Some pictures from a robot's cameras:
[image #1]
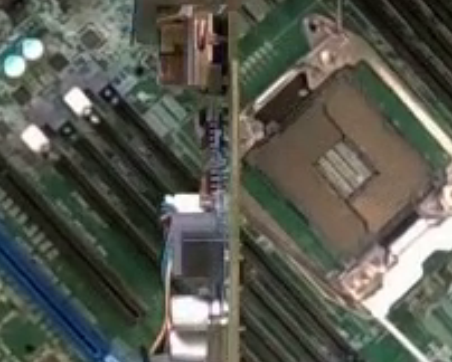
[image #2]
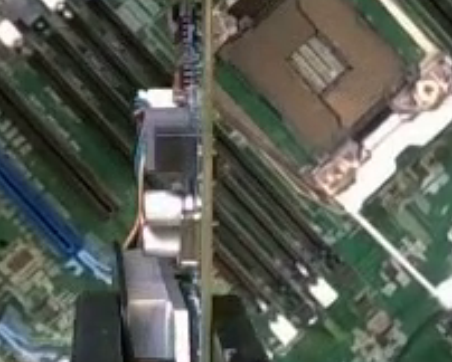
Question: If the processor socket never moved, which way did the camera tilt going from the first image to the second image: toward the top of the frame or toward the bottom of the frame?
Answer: toward the bottom of the frame

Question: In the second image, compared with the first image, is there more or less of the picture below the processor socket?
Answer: more

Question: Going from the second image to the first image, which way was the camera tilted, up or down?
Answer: up

